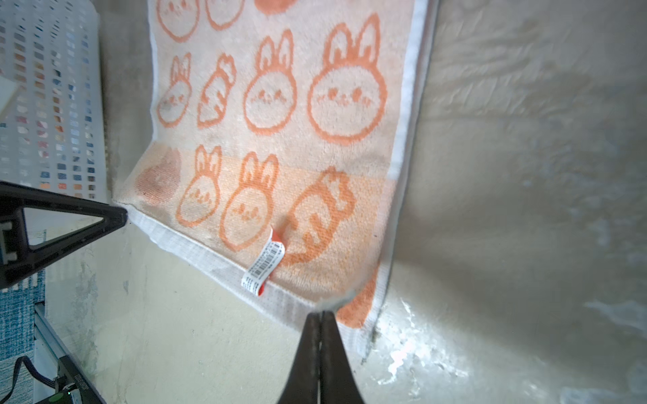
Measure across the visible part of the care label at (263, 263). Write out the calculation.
True size ≈ 4.0 cm
Edges: (249, 291), (278, 238)
Size in pixels = √((278 - 249)² + (291 - 238)²) = 60 px
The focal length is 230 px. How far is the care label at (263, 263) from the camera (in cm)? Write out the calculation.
Distance = focal length × true size / size in pixels = 230 × 4.0 / 60 = 15.3 cm
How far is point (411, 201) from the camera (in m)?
0.121
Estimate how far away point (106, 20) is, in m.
0.316
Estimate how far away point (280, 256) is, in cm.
15.3
